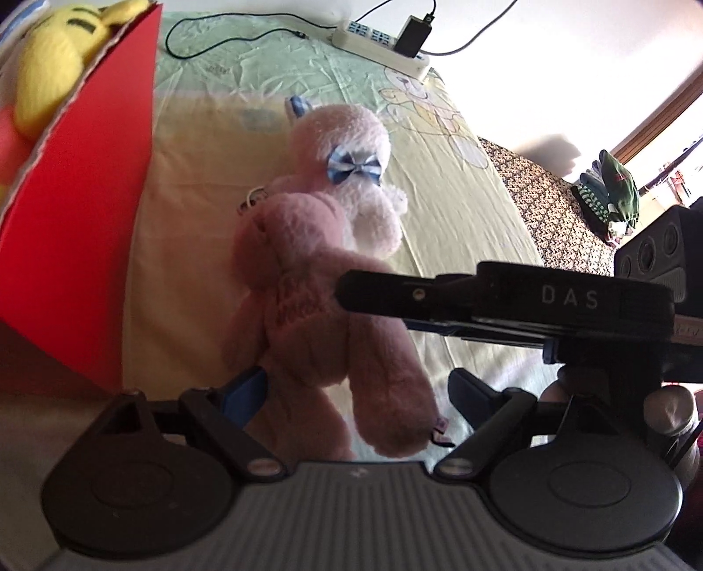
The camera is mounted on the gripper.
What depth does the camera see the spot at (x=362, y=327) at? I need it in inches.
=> 5.3 inches.
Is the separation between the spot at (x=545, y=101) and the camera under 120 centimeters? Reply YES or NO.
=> YES.
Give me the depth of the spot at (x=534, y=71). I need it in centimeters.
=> The depth is 58.1 centimeters.
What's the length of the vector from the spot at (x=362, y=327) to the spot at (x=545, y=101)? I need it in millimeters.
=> roughly 905 millimeters
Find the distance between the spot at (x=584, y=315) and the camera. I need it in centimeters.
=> That's 8.3 centimeters.
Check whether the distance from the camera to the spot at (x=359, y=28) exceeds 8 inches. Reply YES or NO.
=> YES.
